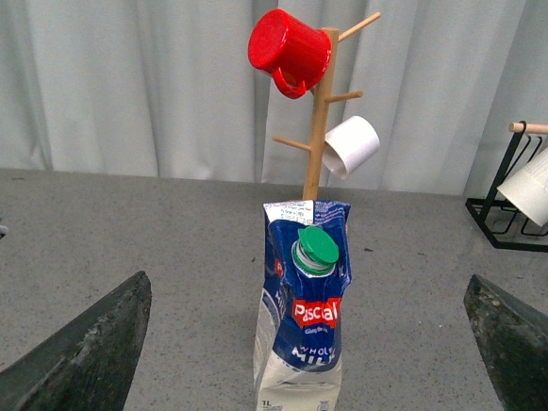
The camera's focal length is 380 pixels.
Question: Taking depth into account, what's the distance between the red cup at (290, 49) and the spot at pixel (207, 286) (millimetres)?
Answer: 297 mm

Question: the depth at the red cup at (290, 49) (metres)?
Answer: 0.406 m

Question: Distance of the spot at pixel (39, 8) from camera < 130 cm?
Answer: yes

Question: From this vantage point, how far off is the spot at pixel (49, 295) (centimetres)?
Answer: 44.8 cm

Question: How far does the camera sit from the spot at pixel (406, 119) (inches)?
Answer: 25.8 in

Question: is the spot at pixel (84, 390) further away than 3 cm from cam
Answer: yes

